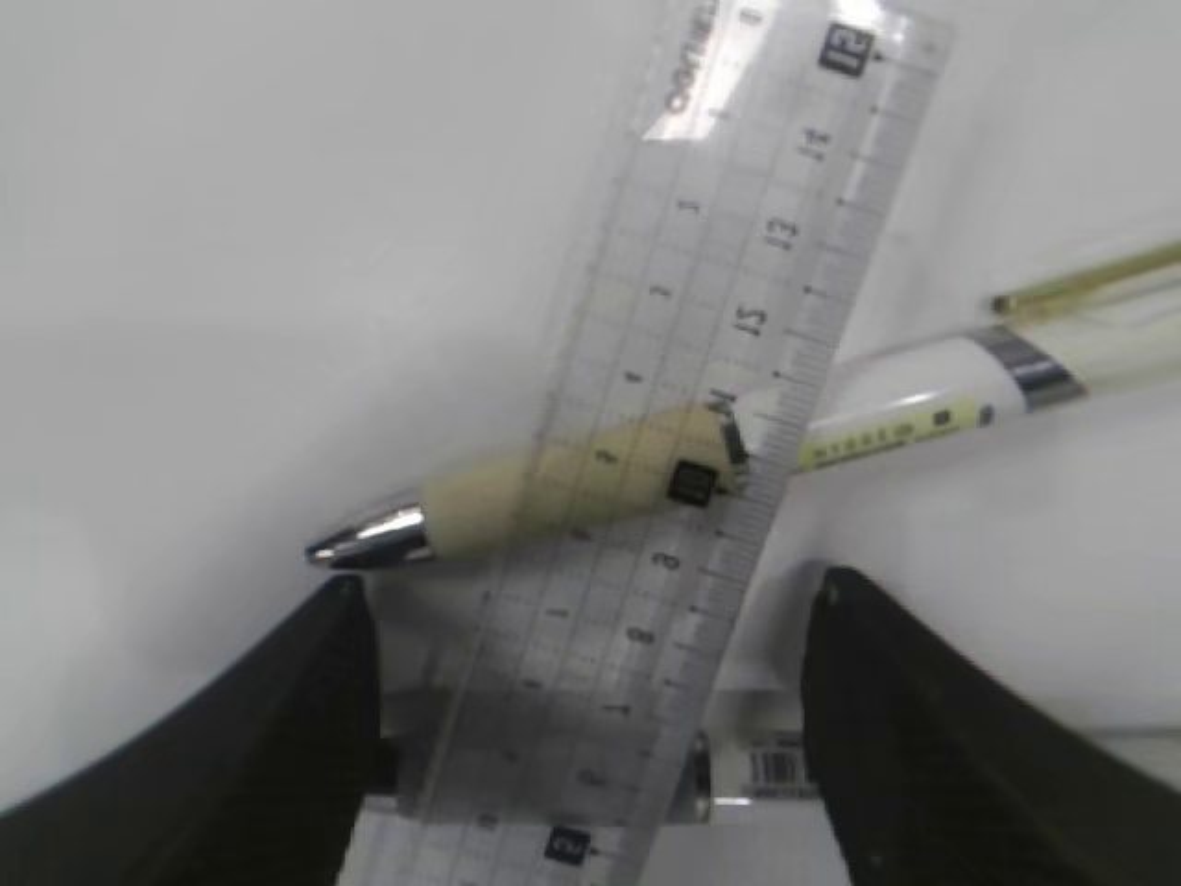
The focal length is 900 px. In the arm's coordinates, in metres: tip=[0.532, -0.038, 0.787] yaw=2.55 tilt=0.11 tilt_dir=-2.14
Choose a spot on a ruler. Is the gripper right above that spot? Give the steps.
Ruler: pixel (757, 165)
Going straight down, the gripper lands at: (585, 598)
Gap right in the image ≈ 0.018 m
Gap up in the image ≈ 0.056 m
Image right, in the arm's axes = (cos(yaw), sin(yaw)) = (cos(2.55), sin(2.55)) = (-0.830, 0.558)
Image up, in the arm's axes = (-sin(yaw), cos(yaw)) = (-0.558, -0.830)
Move = gap right × image right + gap up × image up = 0.018 × (-0.830, 0.558) + 0.056 × (-0.558, -0.830) = (-0.046, -0.036) m
Target = tip + move = (0.532, -0.038) + (-0.046, -0.036) = (0.486, -0.074) m
Distance to move = √((-0.046)² + (-0.036)²) = 0.058 m
Lined up (within 0.02 m)? 0.058 ≥ 0.02, so no
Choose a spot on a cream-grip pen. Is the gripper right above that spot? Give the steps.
Cream-grip pen: pixel (982, 377)
Going straight down, the gripper lands at: (585, 598)
Gap right in the image ≈ 0.045 m
Gap up in the image ≈ 0.033 m
Image right, in the arm's axes = (cos(yaw), sin(yaw)) = (cos(2.55), sin(2.55)) = (-0.830, 0.558)
Image up, in the arm's axes = (-sin(yaw), cos(yaw)) = (-0.558, -0.830)
Move = gap right × image right + gap up × image up = 0.045 × (-0.830, 0.558) + 0.033 × (-0.558, -0.830) = (-0.056, -0.002) m
Target = tip + move = (0.532, -0.038) + (-0.056, -0.002) = (0.476, -0.040) m
Distance to move = √((-0.056)² + (-0.002)²) = 0.056 m
Lined up (within 0.02 m)? 0.056 ≥ 0.02, so no
